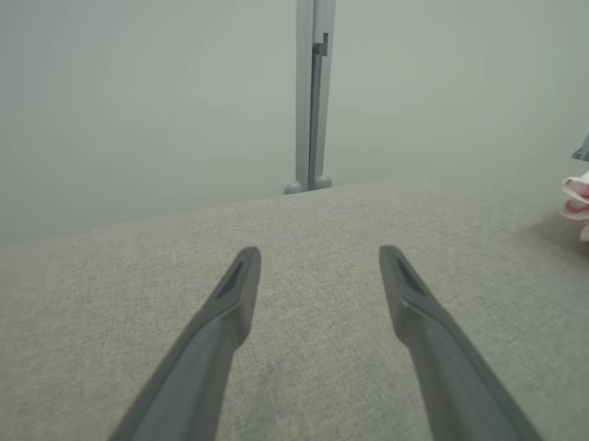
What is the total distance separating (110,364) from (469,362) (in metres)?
0.16

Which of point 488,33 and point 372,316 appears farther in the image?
point 488,33

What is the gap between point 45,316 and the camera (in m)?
0.18

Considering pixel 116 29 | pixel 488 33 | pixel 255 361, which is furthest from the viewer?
pixel 488 33

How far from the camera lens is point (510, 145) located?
0.81 m

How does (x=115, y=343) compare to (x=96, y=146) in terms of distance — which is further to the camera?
(x=96, y=146)

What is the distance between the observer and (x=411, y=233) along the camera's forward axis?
0.787 feet

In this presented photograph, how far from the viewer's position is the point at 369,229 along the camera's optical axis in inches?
9.79

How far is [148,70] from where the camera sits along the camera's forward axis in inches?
18.10

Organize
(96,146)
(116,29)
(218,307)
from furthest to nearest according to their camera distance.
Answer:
(96,146)
(116,29)
(218,307)

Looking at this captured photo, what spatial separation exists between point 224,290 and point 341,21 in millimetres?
570

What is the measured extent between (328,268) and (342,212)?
8.8 centimetres

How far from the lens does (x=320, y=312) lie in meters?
0.17

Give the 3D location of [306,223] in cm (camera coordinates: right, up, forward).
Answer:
(1.1, -0.3, 26.1)

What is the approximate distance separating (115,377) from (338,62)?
56.9 cm

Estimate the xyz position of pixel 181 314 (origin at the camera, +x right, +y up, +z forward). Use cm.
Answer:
(-6.3, -5.3, 17.2)

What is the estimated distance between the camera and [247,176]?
59.3cm

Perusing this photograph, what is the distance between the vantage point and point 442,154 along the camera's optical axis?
742 mm

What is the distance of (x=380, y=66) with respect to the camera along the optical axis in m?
0.57

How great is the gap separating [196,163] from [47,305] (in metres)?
0.39

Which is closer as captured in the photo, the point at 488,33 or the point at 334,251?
the point at 334,251

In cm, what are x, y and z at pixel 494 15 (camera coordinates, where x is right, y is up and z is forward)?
(42.0, 43.6, 59.2)

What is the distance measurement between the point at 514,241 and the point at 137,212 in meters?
0.56
